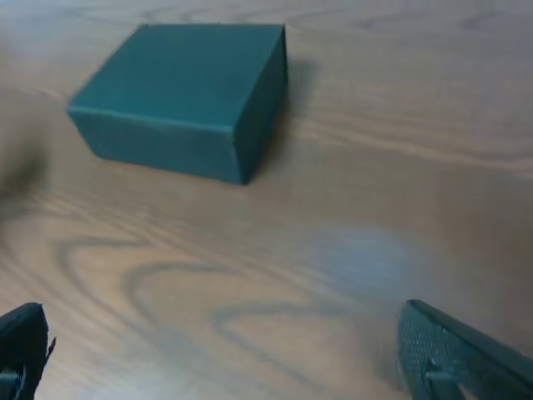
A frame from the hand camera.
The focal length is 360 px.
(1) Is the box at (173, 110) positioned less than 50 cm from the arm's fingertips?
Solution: yes
